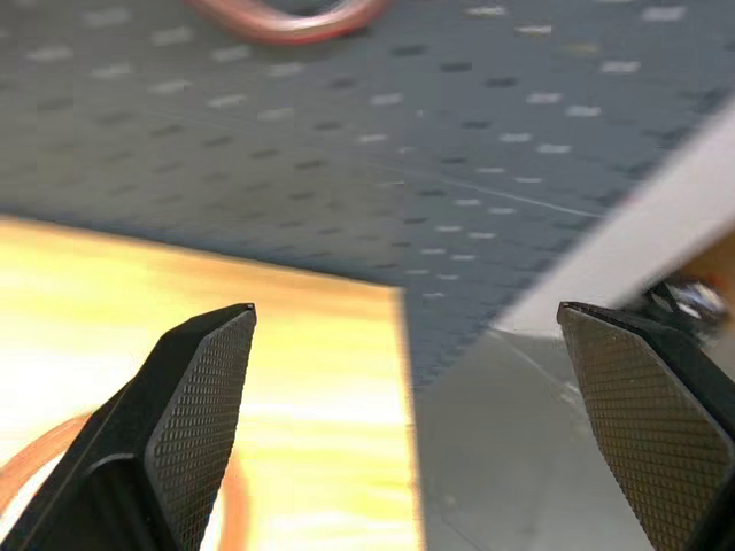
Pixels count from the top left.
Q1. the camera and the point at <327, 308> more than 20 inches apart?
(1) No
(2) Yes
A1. 1

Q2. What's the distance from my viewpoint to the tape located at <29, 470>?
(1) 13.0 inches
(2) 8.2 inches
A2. 2

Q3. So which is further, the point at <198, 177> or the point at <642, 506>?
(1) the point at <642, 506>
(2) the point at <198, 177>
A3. 2

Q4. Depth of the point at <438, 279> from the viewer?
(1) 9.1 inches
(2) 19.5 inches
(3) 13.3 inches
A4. 3

